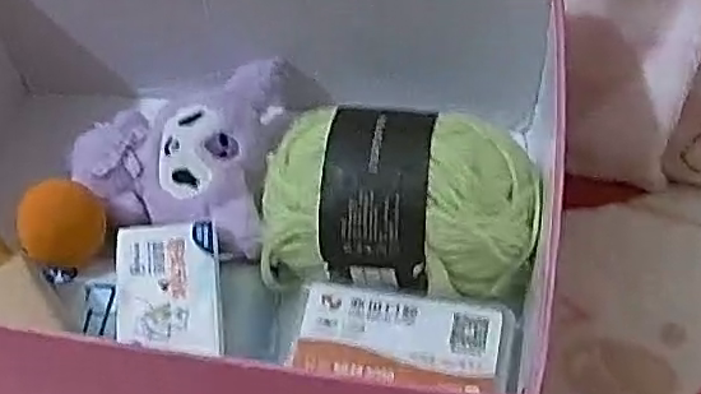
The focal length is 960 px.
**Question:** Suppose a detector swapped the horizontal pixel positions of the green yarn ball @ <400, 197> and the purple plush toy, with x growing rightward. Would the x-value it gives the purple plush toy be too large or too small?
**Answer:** Too large.

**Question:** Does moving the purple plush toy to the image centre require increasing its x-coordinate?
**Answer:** Yes.

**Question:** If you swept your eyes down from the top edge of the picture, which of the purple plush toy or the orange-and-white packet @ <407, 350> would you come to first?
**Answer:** The purple plush toy.

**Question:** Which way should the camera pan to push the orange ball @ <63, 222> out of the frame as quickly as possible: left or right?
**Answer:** Right.

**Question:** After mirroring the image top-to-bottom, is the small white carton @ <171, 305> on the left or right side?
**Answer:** Left.

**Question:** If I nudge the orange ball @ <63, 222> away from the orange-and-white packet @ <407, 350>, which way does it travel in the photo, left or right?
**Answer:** Left.

